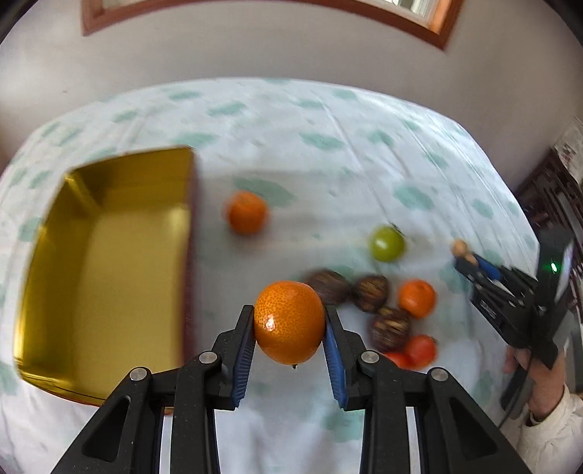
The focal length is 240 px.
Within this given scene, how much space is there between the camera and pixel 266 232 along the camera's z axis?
230 mm

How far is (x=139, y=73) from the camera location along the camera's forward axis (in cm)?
67.1

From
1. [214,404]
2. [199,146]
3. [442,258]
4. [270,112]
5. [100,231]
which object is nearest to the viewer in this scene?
[214,404]

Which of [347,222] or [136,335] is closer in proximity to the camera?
[136,335]

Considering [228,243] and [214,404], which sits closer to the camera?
[214,404]

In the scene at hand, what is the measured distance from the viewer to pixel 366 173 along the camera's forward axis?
30.8cm

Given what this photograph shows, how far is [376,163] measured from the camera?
32.5 cm

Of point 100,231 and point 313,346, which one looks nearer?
point 313,346

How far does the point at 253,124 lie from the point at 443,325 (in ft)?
1.20

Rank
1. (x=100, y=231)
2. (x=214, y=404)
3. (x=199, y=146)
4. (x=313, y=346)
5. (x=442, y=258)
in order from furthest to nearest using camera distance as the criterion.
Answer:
1. (x=199, y=146)
2. (x=442, y=258)
3. (x=100, y=231)
4. (x=313, y=346)
5. (x=214, y=404)

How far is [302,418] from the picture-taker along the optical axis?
14.2cm

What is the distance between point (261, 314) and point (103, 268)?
0.19 m

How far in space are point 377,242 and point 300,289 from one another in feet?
0.45

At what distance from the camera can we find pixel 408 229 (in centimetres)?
26.4

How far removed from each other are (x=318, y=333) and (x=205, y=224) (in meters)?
0.17

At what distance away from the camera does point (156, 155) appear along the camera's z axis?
212 millimetres

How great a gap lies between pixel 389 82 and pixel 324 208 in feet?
3.15

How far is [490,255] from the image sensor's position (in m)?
0.27

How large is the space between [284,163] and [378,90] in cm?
90.1

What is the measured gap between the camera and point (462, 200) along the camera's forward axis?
0.33 meters

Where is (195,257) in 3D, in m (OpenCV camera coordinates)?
(-0.087, 0.018, 0.201)

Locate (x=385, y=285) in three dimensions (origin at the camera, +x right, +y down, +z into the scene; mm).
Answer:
(81, 41, 192)

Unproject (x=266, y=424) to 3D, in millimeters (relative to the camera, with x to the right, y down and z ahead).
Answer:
(-18, 138, 135)
